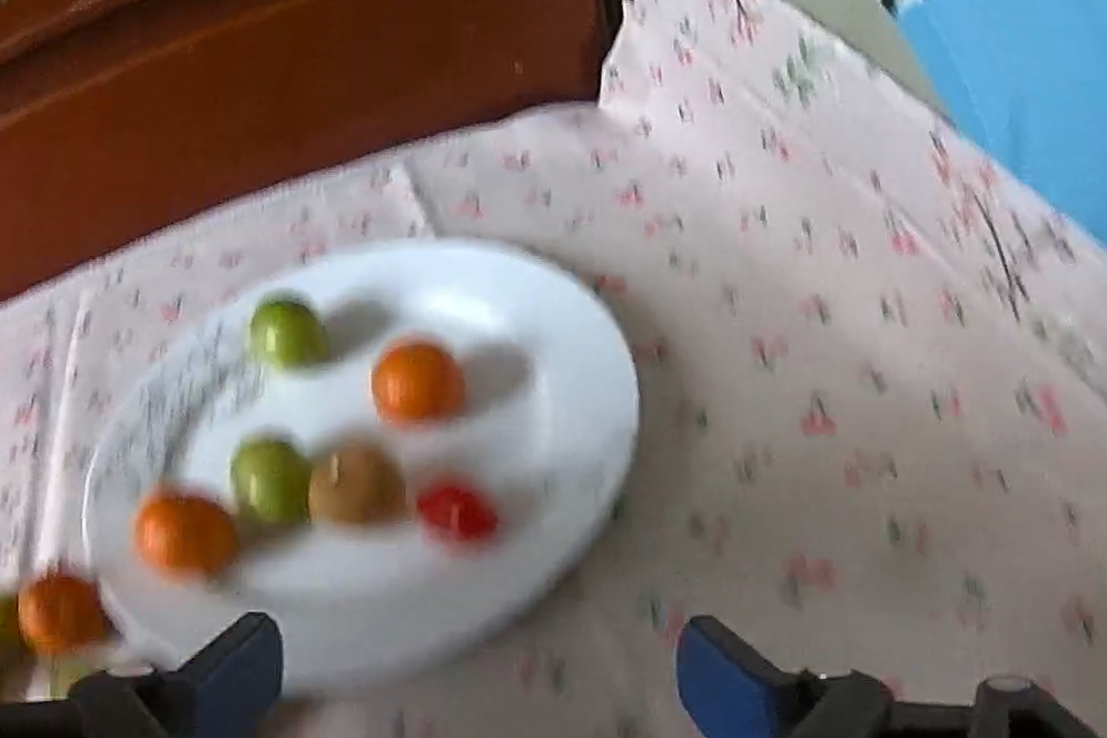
Width-wise, the orange @ x=417, y=382 comes in at 3.2 cm.
The range from the camera to the red tomato @ x=454, y=508 is 24.4 cm.
The real-world width of the plate @ x=374, y=602 is close to 20.1 cm.
The plate @ x=374, y=602 appears at a camera distance of 24.4 cm.
